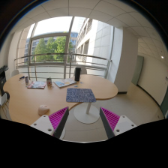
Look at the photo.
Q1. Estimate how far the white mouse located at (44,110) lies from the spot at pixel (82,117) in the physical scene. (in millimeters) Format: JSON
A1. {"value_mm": 1009}

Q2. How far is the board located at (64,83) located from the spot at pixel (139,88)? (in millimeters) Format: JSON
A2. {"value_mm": 4519}

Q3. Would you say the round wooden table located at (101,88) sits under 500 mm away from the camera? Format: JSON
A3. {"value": false}

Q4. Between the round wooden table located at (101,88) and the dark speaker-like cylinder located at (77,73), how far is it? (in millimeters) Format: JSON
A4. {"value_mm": 415}

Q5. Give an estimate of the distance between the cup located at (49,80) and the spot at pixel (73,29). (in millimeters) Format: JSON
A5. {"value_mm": 2024}

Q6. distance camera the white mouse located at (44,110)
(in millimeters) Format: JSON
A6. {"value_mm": 394}

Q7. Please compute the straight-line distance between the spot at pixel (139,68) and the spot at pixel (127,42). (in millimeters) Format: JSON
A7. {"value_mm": 2801}

